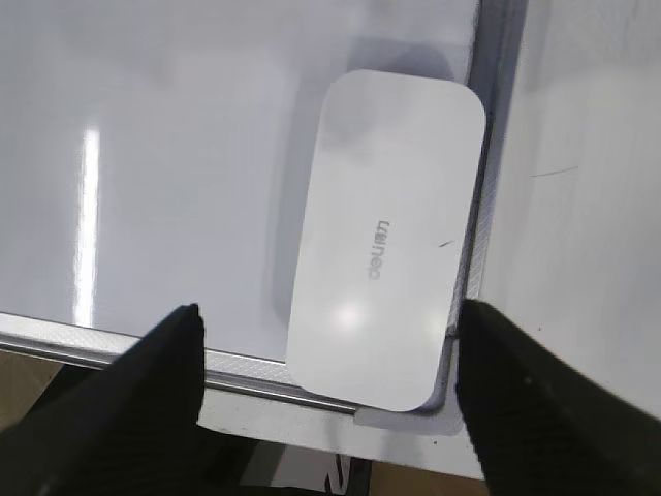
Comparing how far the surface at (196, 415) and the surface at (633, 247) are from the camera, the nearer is the surface at (196, 415).
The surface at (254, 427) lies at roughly 0.26 m from the camera.
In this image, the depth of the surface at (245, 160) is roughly 0.23 m.
